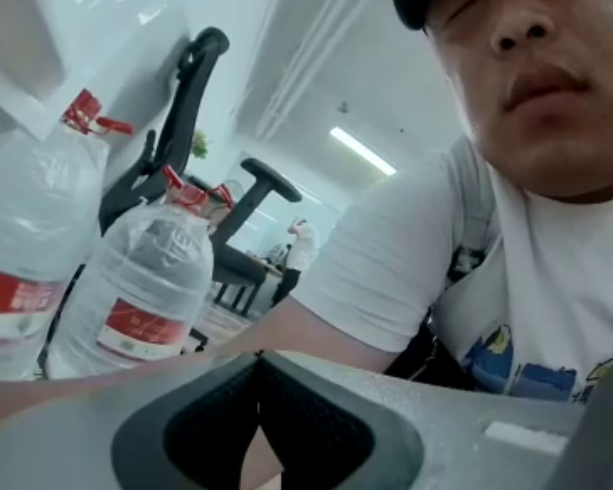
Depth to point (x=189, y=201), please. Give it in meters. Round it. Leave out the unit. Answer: 0.5
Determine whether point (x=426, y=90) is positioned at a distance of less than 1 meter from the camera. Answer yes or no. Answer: No
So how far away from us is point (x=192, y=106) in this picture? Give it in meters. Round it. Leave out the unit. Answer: 0.7
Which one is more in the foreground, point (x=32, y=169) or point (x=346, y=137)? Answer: point (x=32, y=169)
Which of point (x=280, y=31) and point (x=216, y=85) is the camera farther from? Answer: point (x=280, y=31)
